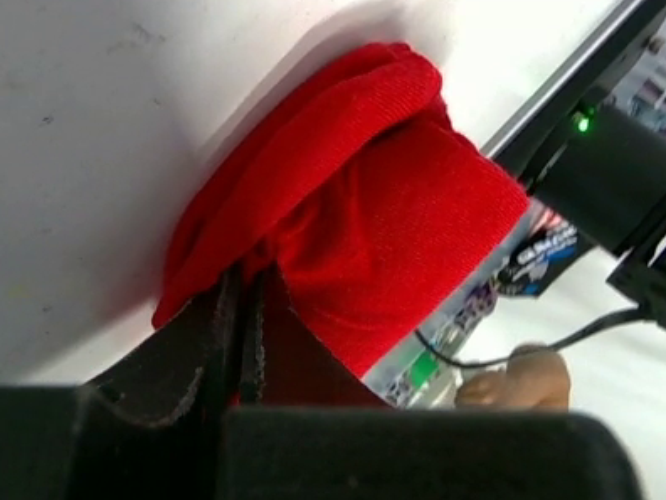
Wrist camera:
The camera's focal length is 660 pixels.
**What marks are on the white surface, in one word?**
Specks

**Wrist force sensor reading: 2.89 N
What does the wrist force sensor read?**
The wrist force sensor reads 2.89 N.

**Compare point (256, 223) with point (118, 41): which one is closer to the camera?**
point (118, 41)

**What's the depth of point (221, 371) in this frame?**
0.085 m

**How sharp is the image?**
The image is somewhat soft, and the background is blurry.

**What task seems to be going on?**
Picking up or handling red fabric

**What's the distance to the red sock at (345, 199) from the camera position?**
0.138 m

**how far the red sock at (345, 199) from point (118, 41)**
0.068 m

